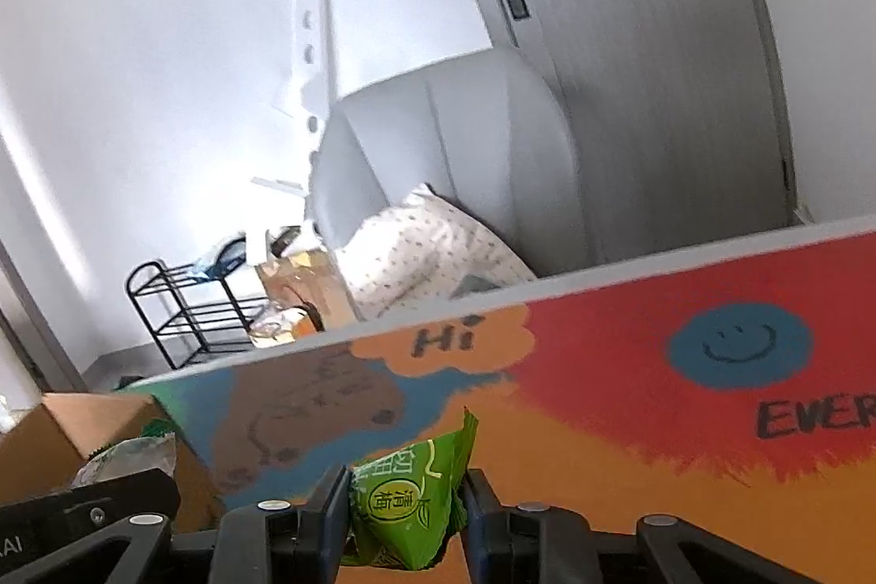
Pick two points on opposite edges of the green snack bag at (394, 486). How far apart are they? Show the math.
Real span ≈ 2.4 cm
Edges: (353, 482), (456, 492)
Span in the image = √((456 - 353)² + (492 - 482)²) = 103 px
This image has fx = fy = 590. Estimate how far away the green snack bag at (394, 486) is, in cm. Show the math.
Depth = focal length × real span / span in the image = 590 × 2.4 / 103 = 13.7 cm
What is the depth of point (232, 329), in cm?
246.9
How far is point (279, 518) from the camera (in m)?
0.098
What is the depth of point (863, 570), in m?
0.175
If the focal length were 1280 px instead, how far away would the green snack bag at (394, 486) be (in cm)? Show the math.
Depth = focal length × real span / span in the image = 1280 × 2.4 / 103 = 29.8 cm
